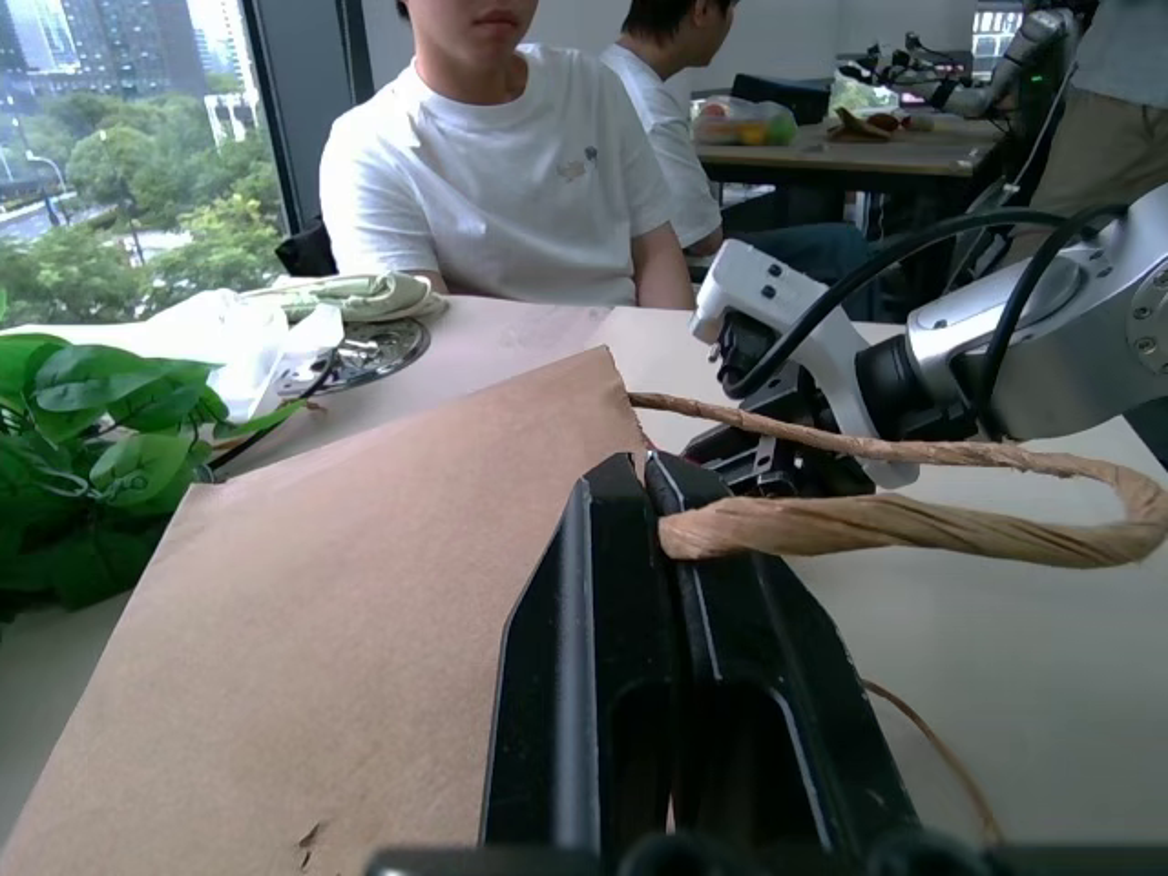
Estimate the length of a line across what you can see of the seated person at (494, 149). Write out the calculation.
Actual size ~ 40.2 cm
Endpoints: (326, 141), (656, 157)
Apparent size = sqrt((656 - 326)**2 + (157 - 141)**2) = 330 px
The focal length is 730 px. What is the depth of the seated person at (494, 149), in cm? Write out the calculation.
Distance = focal length * actual size / apparent size = 730 * 40.2 / 330 = 88.9 cm
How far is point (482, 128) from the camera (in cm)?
84.8
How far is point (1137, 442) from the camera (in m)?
0.430
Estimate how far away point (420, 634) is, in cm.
12.2
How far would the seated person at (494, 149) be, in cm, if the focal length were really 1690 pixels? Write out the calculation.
Distance = focal length * actual size / apparent size = 1690 * 40.2 / 330 = 205.9 cm
